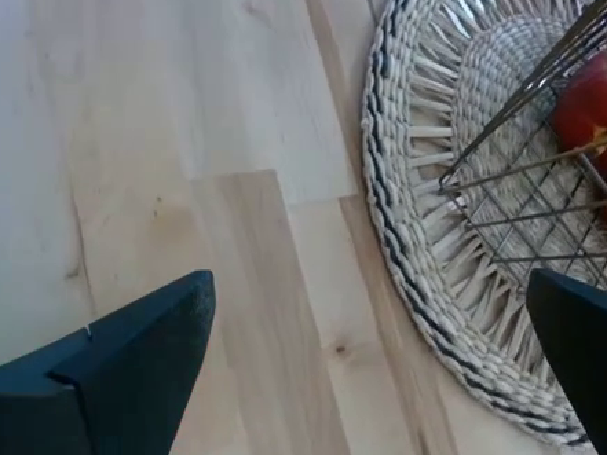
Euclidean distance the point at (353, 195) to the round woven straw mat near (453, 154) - 7.4 centimeters
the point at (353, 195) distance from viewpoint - 23.2 centimeters
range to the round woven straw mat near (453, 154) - 25.9 centimeters
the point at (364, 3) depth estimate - 26.5 centimeters
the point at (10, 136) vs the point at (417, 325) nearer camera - the point at (10, 136)
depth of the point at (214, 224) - 20.2 centimeters
